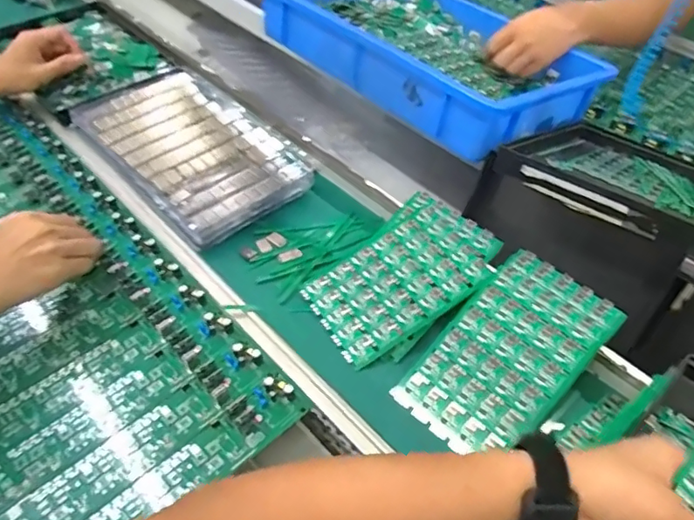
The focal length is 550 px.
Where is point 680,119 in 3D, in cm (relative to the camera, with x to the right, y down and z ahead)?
(48.5, -20.5, 79.3)

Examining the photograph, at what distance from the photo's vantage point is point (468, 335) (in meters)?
0.504

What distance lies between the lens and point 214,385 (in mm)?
498

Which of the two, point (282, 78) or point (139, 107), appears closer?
point (139, 107)

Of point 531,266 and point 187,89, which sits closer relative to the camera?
point 531,266

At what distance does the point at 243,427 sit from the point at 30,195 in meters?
0.411

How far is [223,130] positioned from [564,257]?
0.426m

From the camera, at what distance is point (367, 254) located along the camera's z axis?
56.8 cm

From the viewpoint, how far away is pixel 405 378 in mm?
501

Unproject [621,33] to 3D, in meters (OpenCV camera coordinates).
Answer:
(0.382, -0.315, 0.762)

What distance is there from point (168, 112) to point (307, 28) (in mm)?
216

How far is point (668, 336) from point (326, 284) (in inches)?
13.57

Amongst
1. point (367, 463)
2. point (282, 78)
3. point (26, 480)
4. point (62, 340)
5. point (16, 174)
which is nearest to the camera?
point (367, 463)

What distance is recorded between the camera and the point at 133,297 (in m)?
0.560

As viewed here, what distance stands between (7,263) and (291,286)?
0.832 feet

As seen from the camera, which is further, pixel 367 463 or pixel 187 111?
pixel 187 111

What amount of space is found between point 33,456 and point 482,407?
38.3cm

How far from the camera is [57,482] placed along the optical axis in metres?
0.458

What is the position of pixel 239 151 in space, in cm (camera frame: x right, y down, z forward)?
(-12.9, -13.1, 67.2)

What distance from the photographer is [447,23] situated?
34.01 inches

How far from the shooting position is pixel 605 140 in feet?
2.361

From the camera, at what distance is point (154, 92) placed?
2.439 feet

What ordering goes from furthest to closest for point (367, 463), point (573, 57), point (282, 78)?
point (282, 78), point (573, 57), point (367, 463)
